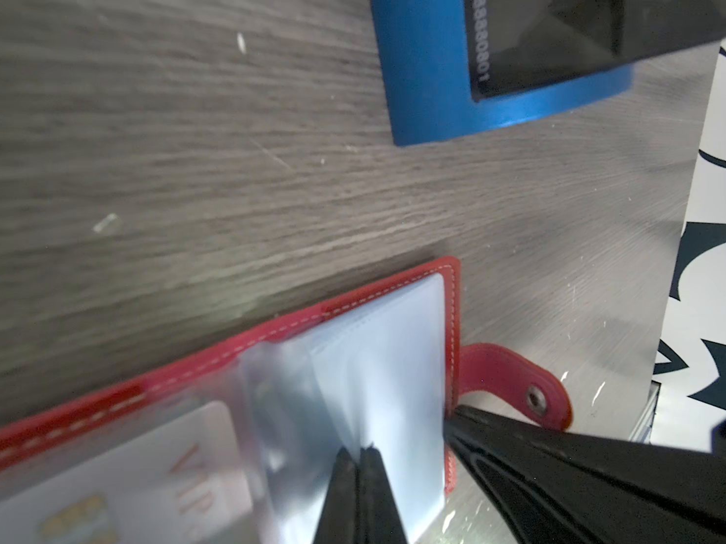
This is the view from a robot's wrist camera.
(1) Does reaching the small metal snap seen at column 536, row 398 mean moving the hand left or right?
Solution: right
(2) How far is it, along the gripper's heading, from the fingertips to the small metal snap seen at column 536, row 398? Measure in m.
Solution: roughly 0.024 meters
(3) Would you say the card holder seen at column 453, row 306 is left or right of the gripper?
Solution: right
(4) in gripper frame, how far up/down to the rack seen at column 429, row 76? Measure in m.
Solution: up by 0.094 meters
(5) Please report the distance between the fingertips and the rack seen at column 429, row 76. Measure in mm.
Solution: roughly 102 millimeters
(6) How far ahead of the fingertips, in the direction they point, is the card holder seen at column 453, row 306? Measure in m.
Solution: roughly 0.047 meters
